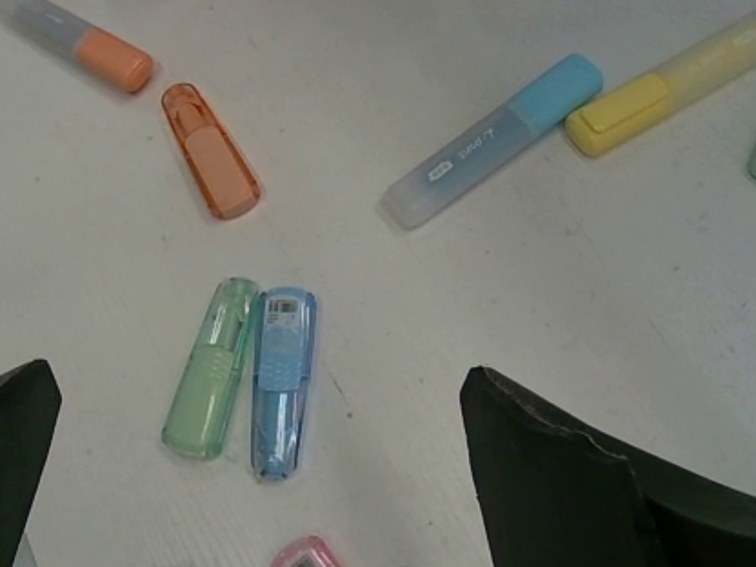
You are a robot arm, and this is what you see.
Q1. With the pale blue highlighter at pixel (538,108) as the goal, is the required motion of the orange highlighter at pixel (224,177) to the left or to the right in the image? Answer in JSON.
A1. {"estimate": "right"}

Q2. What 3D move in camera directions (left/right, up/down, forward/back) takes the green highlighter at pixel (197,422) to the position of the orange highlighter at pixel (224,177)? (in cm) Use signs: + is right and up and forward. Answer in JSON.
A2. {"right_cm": 0.8, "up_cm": 11.4, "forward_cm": 4.1}

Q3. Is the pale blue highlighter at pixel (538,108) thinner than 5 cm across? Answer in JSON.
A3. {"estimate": true}

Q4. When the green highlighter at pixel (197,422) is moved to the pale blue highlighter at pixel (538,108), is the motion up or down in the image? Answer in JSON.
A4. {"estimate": "up"}

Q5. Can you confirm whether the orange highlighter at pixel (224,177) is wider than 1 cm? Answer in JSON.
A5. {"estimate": true}

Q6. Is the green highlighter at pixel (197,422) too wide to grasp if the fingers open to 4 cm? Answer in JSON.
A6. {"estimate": false}

